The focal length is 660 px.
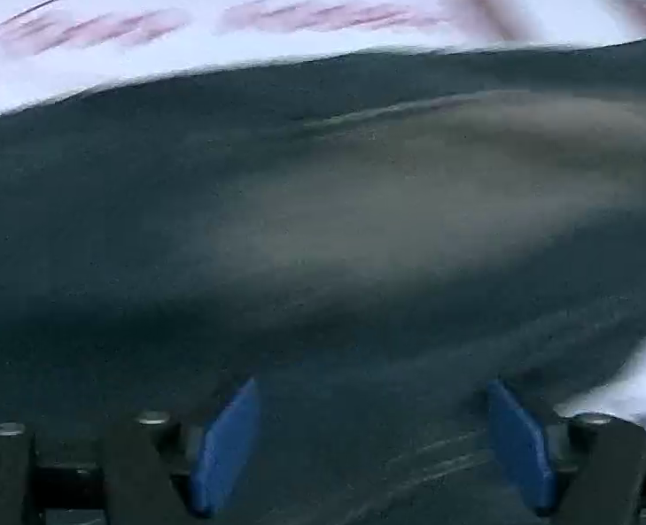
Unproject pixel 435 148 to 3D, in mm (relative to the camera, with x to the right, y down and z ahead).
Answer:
(56, -57, 330)

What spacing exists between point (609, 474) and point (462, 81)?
1.038 feet

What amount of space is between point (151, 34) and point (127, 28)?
0.014 m

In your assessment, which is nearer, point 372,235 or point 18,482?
point 18,482

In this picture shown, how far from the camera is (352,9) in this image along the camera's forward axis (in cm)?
38.4

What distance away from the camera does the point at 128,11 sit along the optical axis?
0.333m

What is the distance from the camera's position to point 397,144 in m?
0.324

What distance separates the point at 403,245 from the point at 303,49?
0.133 m

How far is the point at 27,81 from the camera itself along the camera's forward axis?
292 millimetres

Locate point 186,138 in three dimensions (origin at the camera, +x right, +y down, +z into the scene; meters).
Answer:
(-0.061, -0.055, 0.292)

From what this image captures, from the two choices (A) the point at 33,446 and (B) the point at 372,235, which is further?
(B) the point at 372,235

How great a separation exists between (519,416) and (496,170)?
0.239 m

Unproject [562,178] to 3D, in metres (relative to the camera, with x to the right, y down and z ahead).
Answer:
(0.128, -0.045, 0.344)

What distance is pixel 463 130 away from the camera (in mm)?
341

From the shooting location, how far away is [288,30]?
0.358 metres

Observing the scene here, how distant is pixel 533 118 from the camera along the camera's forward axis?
362mm

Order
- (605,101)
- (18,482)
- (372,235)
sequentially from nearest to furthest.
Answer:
(18,482)
(372,235)
(605,101)

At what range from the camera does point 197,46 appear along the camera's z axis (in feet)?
1.092

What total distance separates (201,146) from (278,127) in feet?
0.131

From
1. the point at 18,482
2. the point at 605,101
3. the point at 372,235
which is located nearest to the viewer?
the point at 18,482

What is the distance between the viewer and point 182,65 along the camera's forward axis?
1.061 ft

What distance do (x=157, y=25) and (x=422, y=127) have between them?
150mm
